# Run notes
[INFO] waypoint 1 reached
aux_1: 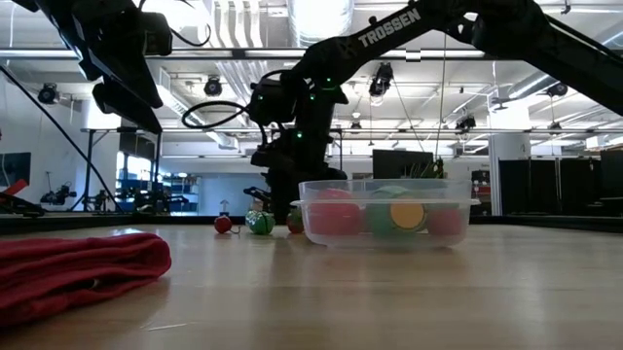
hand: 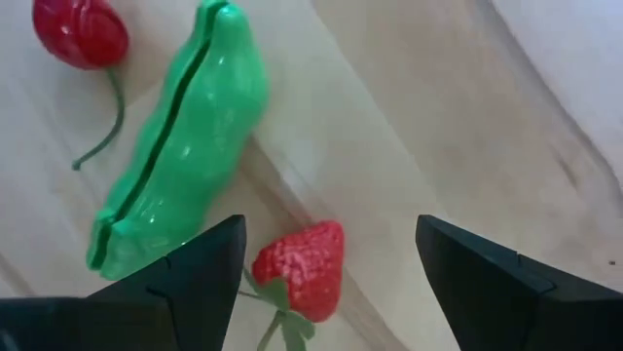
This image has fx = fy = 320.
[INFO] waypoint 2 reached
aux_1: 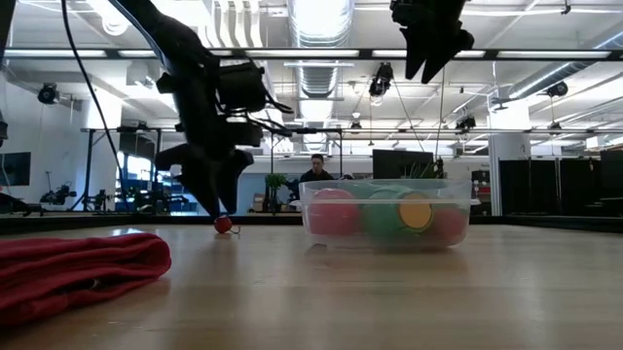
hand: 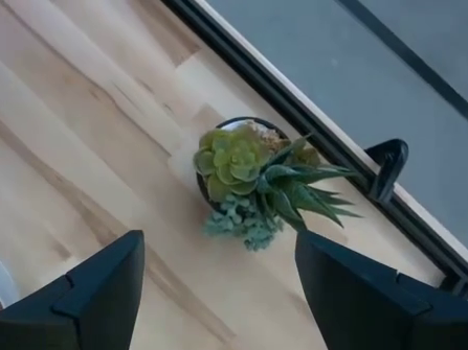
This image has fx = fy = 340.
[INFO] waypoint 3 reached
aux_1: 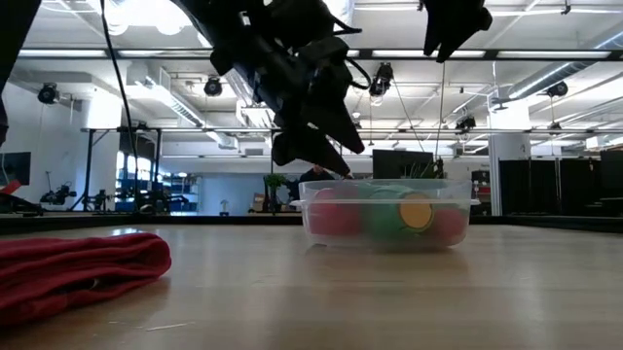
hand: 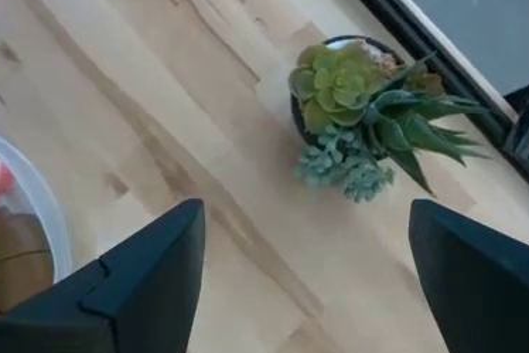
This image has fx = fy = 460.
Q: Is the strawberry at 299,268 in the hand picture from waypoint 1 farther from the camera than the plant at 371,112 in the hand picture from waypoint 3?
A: nope
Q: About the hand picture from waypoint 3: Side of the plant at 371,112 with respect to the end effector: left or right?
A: right
